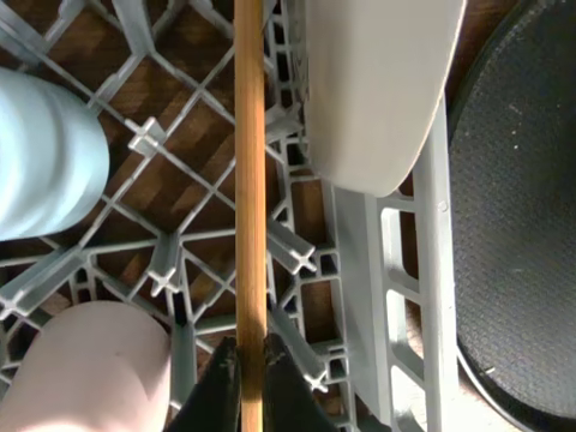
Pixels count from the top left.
Between point (219,77) and the chopstick at (249,180), the more distant from the lens is point (219,77).
Of point (437,247) and point (323,43), the camera is closer to point (323,43).
Straight-line distance, the chopstick at (249,180) to point (437,247): 10 cm.
The straight-line distance between point (329,100) and point (273,375) is 6 cm.
In this image, the depth of point (329,100) is roughly 8 cm.
